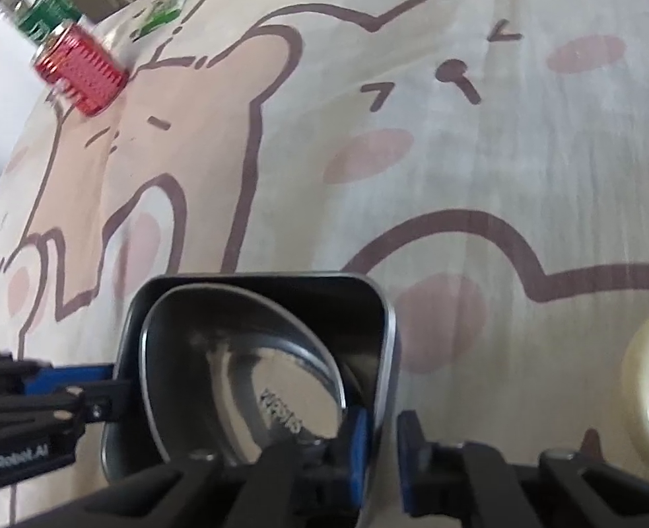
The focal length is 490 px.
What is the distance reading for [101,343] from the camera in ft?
1.00

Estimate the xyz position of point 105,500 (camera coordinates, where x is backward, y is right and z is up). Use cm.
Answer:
(-6.8, -3.7, -3.7)

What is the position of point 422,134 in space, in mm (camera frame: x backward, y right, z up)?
(-255, 51, 70)

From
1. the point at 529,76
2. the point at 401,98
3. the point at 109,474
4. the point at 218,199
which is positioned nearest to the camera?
the point at 109,474

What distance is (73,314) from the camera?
0.33m

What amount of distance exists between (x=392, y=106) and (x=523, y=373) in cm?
16.7

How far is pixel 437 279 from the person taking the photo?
21.8cm

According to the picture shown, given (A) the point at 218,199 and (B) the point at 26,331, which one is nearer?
(A) the point at 218,199

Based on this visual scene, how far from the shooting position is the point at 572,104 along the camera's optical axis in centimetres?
22.3

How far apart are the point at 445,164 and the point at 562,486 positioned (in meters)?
0.20

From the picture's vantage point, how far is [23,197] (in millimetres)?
465

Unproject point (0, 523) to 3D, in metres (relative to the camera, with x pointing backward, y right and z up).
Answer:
(-0.296, -0.274, -0.199)

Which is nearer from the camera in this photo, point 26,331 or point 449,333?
point 449,333

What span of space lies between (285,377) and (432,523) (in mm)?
85

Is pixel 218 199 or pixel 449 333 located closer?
pixel 449 333

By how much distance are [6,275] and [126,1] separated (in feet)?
7.95

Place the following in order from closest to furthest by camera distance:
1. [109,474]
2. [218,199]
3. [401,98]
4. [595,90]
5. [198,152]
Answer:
1. [109,474]
2. [595,90]
3. [401,98]
4. [218,199]
5. [198,152]

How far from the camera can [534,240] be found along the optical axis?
0.20 meters

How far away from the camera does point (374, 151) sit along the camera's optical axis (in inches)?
10.40

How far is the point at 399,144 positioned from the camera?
259 mm

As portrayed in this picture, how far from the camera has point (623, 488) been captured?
0.06m

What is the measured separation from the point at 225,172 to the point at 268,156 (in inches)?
1.27

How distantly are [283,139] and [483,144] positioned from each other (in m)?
0.12
